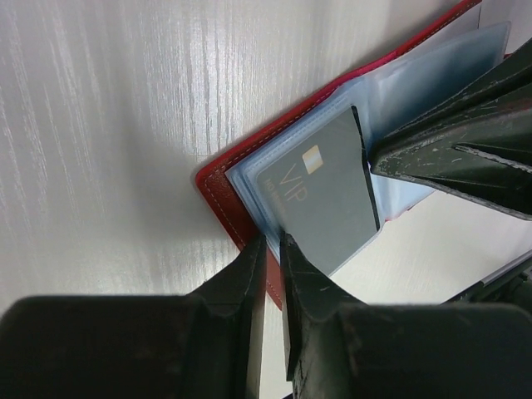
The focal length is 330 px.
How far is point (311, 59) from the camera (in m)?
0.126
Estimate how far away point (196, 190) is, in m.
0.126
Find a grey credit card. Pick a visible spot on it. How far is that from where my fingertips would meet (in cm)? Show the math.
Where the fingertips would meet: pixel (272, 241), depth ≈ 14.9 cm
Grey credit card: pixel (317, 189), depth ≈ 15.0 cm
Forward = object depth − fingertip depth = 15.0 − 14.9 = 0.1 cm
Right of the fingertips ≈ 2.1 cm
Down from the fingertips ≈ -2.4 cm
Total distance = √(forward² + right² + down²) = √(0.1² + 2.1² + (-2.4)²) = 3.2 cm
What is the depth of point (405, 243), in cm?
24.2
